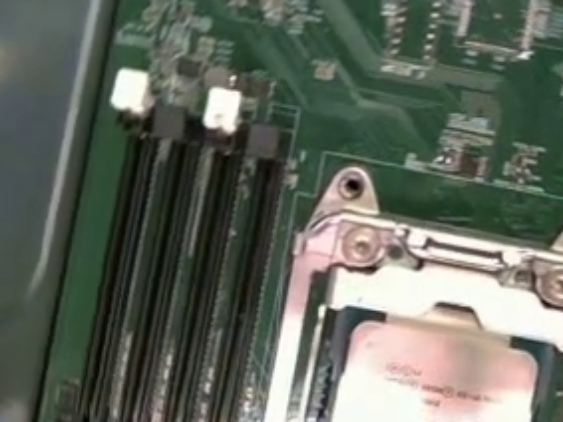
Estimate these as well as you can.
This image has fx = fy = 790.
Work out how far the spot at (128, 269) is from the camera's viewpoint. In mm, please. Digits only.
191

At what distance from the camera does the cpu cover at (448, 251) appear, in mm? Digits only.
177

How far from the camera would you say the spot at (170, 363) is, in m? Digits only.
0.192

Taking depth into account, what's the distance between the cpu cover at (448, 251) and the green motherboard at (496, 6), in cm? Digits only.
5.8

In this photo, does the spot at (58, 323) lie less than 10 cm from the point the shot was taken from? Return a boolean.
False

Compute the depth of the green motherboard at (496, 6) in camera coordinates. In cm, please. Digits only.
17.6

